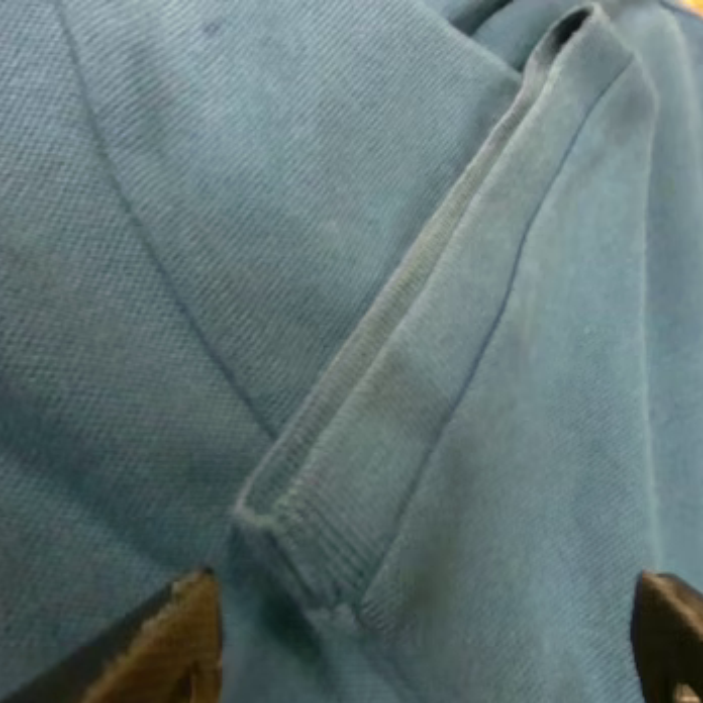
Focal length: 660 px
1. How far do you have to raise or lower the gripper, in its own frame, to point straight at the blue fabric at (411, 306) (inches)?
up 1
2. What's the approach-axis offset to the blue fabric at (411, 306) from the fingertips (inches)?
2
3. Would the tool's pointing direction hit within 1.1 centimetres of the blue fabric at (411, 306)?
nope
